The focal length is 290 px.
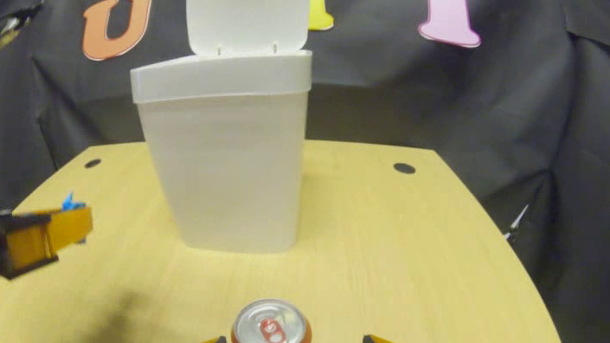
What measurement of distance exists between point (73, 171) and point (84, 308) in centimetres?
59.3

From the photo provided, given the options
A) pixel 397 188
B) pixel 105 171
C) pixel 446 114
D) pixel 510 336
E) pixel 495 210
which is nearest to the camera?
pixel 510 336

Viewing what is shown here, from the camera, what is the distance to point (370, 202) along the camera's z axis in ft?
1.583

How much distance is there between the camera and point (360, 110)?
28.27 inches

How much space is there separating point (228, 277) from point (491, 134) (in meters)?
0.801

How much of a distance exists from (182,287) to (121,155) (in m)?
0.590

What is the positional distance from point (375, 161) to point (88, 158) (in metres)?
0.833

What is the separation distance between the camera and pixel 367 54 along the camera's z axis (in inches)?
25.37

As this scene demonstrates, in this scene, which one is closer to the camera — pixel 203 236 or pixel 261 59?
pixel 261 59

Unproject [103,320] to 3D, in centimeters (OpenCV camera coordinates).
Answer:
(-24.8, 18.5, 23.2)

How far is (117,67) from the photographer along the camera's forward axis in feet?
2.158

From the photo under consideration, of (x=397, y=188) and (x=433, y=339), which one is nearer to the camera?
(x=433, y=339)

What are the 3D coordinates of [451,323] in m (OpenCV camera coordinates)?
(0.177, 0.186, 0.254)

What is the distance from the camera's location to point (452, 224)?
431 mm

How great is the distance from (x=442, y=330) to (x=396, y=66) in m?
0.650

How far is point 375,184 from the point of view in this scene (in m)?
0.542

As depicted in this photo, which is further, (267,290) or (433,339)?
(267,290)

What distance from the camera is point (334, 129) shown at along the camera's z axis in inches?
29.46

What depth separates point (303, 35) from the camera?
38.8 centimetres

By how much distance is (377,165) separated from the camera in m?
0.628

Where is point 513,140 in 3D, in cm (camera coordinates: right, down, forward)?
(62.6, -15.7, 69.8)

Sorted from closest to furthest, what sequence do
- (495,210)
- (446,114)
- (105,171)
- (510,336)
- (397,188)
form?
(510,336), (397,188), (105,171), (446,114), (495,210)

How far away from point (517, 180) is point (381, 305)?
31.58 inches
